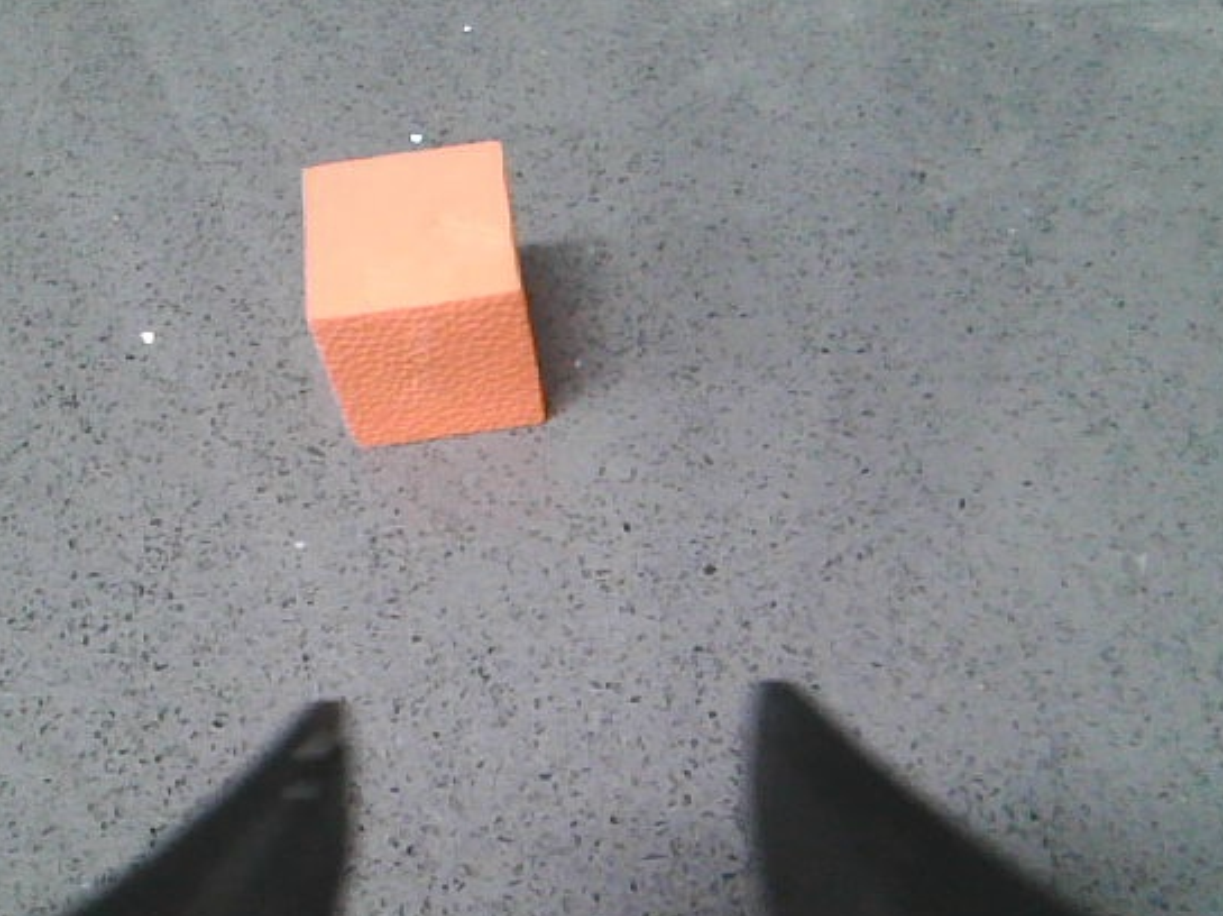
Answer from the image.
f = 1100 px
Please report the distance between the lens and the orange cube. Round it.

Approx. 12 inches.

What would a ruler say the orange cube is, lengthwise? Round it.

Approx. 3 inches.

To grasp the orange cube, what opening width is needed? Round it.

Approx. 2 inches.

